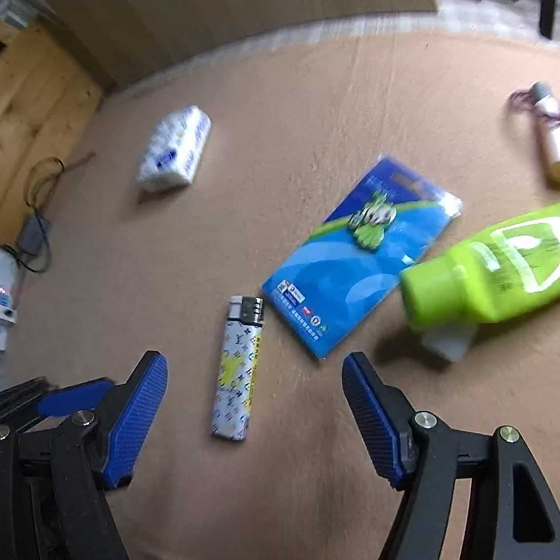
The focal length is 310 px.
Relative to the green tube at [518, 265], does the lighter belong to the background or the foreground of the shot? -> the background
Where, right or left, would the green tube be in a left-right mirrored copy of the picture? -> left
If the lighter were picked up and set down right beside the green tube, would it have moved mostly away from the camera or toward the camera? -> toward the camera
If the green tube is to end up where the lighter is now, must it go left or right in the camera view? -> left
